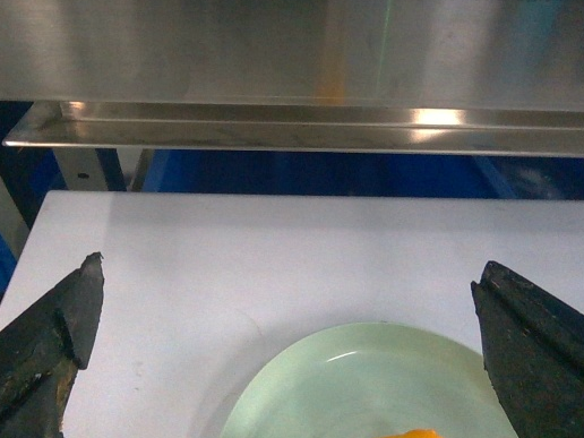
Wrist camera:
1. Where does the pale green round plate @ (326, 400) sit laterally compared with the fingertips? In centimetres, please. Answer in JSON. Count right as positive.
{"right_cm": 3.6}
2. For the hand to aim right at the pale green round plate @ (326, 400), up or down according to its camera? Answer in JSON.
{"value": "down"}
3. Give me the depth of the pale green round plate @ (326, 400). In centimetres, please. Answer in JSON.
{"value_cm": 24.8}
